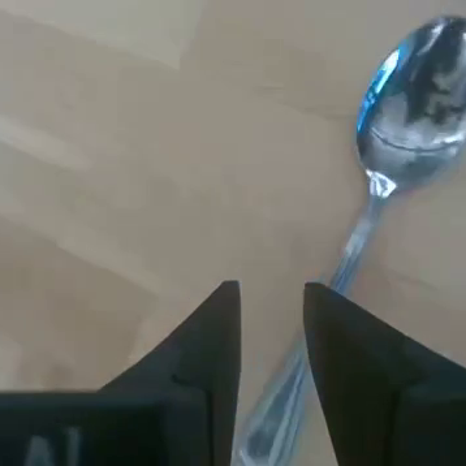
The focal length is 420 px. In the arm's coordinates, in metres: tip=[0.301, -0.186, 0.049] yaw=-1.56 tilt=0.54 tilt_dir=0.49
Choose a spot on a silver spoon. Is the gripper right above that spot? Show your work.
Silver spoon: at (418, 94)
Going straight down, the gripper lands at: (306, 295)
Offset right in the picture ≈ 0.045 m
Offset up in the picture ≈ 0.077 m
Picture right, in the arm's axes = (cos(yaw), sin(yaw)) = (cos(-1.56), sin(-1.56)) = (0.011, -1.000)
Picture up, in the arm's axes = (-sin(yaw), cos(yaw)) = (1.000, 0.011)
Move = offset right * picture right + offset up * picture up = 0.045 * (0.011, -1.000) + 0.077 * (1.000, 0.011) = (0.077, -0.044) m
Target = tip + move = (0.301, -0.186) + (0.077, -0.044) = (0.378, -0.230) m
Distance to move = sqrt(0.077^2 + (-0.044)^2) = 0.089 m
Lined up (within 0.02 m)? 0.089 >= 0.02, so no
